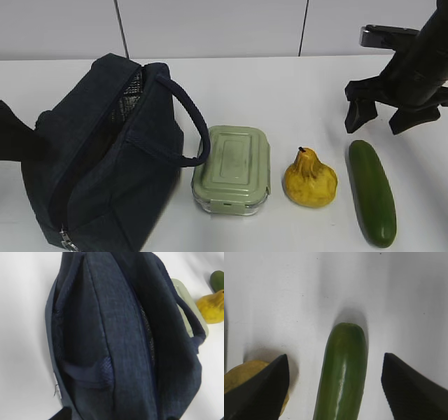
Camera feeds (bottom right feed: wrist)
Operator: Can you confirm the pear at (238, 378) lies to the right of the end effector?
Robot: No.
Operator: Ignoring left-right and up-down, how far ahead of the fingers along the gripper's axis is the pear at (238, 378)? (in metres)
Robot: Approximately 0.039 m.
